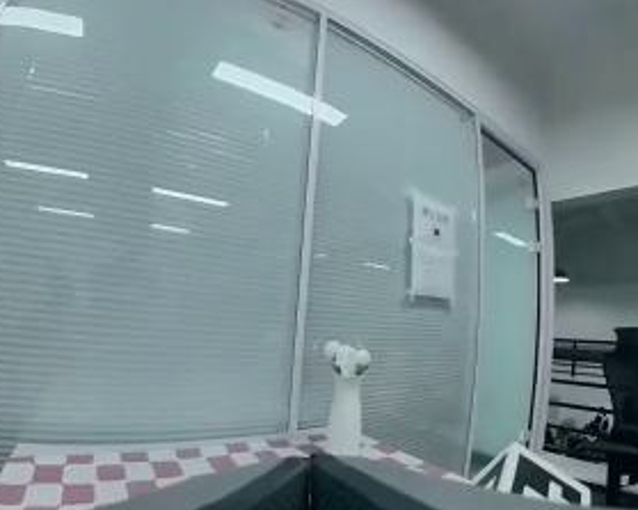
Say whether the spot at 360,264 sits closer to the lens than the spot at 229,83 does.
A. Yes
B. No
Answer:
B.
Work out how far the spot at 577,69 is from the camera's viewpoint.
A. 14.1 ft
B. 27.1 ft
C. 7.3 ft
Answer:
C.
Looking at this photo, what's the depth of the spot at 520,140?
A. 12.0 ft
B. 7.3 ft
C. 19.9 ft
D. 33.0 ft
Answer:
B.
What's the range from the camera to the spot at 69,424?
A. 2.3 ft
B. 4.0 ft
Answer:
A.
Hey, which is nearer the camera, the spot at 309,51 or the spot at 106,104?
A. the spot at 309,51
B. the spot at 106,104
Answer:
B.
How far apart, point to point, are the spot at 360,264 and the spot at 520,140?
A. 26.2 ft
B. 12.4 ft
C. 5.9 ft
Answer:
C.
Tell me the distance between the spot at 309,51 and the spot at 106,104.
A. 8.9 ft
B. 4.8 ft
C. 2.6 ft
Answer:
C.
